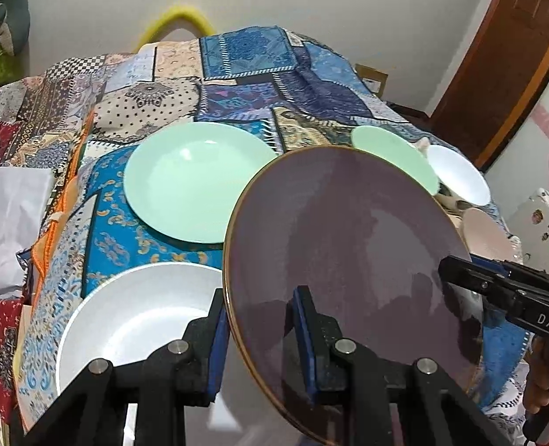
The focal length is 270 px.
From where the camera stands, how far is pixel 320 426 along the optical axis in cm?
8.8

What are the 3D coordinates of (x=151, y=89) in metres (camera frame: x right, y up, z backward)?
(-0.257, 0.285, -0.481)

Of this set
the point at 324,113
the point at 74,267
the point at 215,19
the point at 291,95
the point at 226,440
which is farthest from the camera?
the point at 215,19

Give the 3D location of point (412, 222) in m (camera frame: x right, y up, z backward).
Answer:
(0.099, 0.001, -0.177)

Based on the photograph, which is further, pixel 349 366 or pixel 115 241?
pixel 115 241

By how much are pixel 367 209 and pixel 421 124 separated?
2428 mm

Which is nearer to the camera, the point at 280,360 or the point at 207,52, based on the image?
the point at 280,360

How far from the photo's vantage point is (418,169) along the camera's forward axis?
0.371m

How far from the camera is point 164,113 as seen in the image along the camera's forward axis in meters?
0.485

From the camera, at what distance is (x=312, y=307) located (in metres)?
0.100

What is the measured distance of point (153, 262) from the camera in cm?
22.8

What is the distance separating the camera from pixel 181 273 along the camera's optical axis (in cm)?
21.5

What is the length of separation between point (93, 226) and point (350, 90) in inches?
25.93

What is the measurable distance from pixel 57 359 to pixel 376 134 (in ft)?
1.540

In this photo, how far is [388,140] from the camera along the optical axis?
0.389m

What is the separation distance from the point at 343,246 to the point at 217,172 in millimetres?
210

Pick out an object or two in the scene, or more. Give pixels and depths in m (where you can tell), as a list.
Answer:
- mint plate [194, 180]: 0.297 m
- dark purple plate [344, 251]: 0.148 m
- brown door [503, 66]
- patchwork cloth [247, 57]: 0.649 m
- white plate [133, 321]: 0.186 m

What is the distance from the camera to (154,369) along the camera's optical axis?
0.062 metres
